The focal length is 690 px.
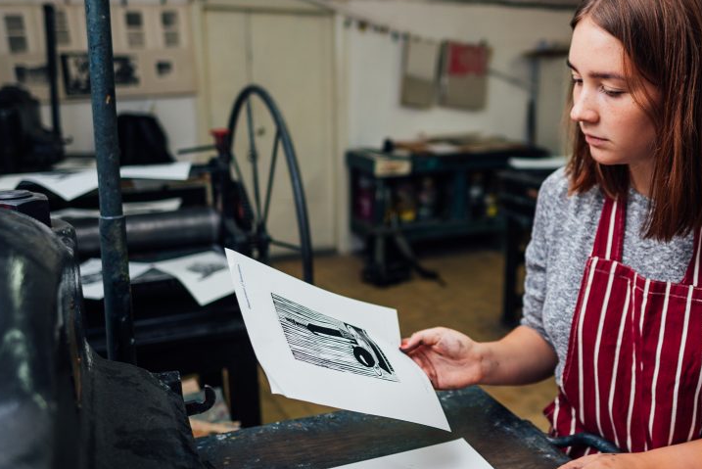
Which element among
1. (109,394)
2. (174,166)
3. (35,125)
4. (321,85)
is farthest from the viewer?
(321,85)

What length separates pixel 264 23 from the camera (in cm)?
478

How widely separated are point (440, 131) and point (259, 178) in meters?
1.49

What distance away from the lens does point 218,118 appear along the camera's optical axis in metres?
4.74

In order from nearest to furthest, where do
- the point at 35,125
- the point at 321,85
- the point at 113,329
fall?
1. the point at 113,329
2. the point at 35,125
3. the point at 321,85

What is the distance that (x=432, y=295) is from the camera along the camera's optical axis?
4390 mm

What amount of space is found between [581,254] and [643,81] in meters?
0.29

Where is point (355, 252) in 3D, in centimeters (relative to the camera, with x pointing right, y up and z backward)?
(4, -14, -543)

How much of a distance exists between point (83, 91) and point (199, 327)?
314 cm

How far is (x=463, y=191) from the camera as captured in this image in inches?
203

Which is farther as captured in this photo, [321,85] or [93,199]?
[321,85]

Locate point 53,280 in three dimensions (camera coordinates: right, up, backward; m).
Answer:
(-0.22, -0.03, -0.52)

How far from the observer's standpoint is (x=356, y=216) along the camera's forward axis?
524 centimetres

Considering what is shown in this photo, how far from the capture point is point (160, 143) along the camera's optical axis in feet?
13.8

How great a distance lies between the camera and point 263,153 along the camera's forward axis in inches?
200

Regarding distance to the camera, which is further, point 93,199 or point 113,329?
point 93,199

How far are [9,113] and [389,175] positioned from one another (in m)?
2.66

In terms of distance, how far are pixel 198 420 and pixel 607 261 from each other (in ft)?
4.45

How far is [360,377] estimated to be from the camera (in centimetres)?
78

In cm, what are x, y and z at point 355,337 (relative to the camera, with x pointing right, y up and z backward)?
(1, -13, -87)

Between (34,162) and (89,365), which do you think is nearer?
(89,365)

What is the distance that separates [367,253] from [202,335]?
10.7 feet

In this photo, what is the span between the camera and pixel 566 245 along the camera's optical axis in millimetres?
1083
